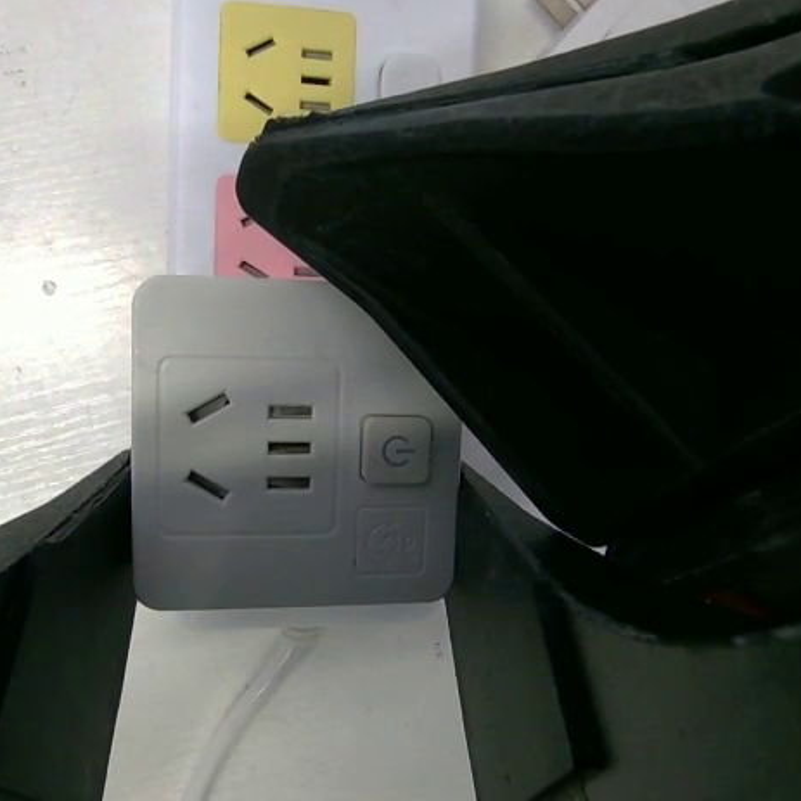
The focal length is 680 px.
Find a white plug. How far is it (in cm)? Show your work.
Position in the image: (296, 447)
Opposite edges: (134, 443), (459, 443)
Size in pixels = 459 - 134 = 325 px
True size ≈ 5.8 cm
Distance = focal length · true size / size in pixels = 680 · 5.8 / 325 = 12.1 cm
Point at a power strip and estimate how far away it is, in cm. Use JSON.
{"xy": [272, 44], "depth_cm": 16.7}
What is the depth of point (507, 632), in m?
0.093
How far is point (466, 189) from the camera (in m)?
0.086
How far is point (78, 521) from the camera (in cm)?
10.3
